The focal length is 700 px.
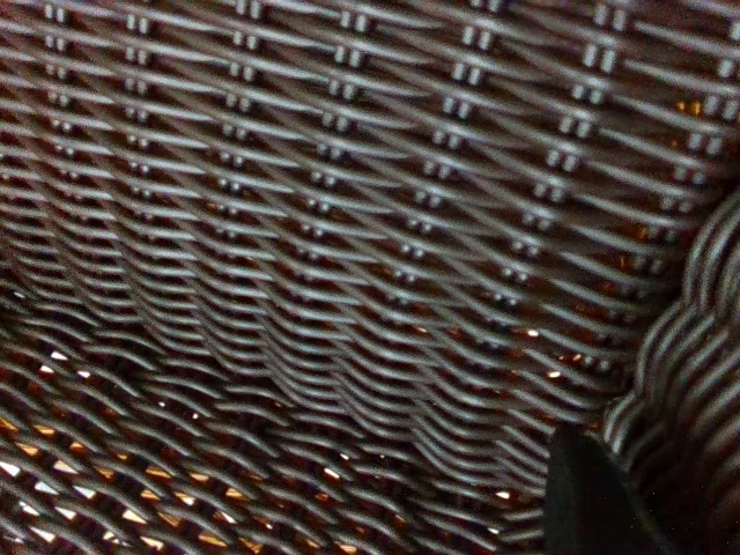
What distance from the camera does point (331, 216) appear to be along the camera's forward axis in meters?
0.163

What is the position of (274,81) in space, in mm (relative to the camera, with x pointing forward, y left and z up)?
(152, 19, 44)

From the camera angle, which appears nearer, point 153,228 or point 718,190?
point 718,190

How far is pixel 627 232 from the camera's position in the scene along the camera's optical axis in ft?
0.461

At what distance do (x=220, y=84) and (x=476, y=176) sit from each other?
6.0 centimetres

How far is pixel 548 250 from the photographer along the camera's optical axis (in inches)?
5.74

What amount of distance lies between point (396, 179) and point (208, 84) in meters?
0.047

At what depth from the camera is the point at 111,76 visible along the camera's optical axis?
163 mm

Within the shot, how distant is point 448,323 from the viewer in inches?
6.49

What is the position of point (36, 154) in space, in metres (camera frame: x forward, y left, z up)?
(0.178, 0.082, 0.032)

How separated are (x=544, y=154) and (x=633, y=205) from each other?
2.0 centimetres

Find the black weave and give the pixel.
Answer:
[347,231]

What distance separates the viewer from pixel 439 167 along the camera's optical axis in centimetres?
14.8

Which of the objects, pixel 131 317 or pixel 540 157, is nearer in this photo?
pixel 540 157

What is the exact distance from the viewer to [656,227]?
13.7 centimetres

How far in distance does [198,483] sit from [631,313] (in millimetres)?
117

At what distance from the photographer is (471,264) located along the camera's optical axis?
6.14 inches
